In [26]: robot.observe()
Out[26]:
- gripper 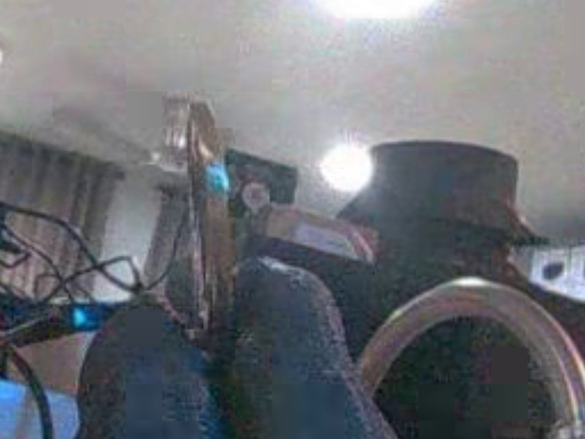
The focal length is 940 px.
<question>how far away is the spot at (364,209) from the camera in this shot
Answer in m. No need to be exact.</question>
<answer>It's 0.78 metres away.</answer>
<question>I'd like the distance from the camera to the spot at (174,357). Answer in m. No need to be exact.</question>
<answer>Somewhere near 0.08 metres.</answer>
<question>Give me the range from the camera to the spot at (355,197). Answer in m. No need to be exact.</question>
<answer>Close to 0.80 metres.</answer>
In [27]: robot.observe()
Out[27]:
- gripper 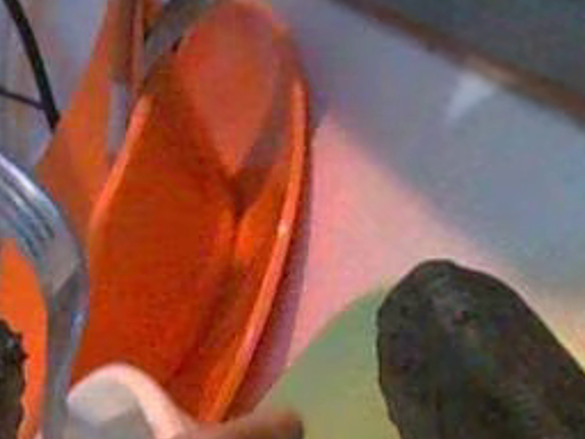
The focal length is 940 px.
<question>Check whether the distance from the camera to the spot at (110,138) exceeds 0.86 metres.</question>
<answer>No</answer>
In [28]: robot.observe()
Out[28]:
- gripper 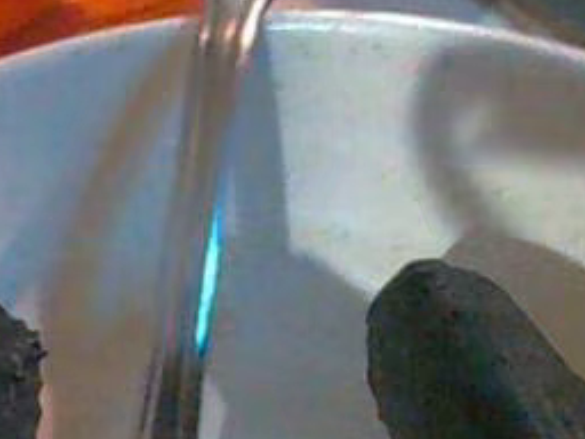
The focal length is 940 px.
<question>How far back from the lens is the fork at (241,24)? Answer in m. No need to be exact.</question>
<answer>The camera is 0.13 metres from the fork at (241,24).</answer>
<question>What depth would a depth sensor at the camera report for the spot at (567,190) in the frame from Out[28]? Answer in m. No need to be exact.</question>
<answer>It's about 0.12 metres away.</answer>
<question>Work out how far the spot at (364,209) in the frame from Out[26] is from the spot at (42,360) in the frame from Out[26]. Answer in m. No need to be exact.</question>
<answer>I'd say 0.36 metres.</answer>
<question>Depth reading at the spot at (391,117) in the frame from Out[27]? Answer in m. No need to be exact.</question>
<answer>Maybe 0.27 metres.</answer>
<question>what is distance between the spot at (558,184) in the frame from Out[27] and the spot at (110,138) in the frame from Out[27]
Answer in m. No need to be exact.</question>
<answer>Roughly 0.20 metres.</answer>
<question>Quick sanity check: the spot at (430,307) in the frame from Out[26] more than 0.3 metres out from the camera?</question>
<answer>Yes</answer>
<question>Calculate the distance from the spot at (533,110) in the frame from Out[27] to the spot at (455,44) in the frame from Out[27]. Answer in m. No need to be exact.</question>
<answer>About 0.05 metres.</answer>
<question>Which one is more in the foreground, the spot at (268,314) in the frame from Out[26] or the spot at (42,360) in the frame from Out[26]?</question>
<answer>The spot at (268,314) in the frame from Out[26] is the nearer one.</answer>
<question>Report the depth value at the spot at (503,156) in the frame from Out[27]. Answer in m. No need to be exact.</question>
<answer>0.21 metres.</answer>
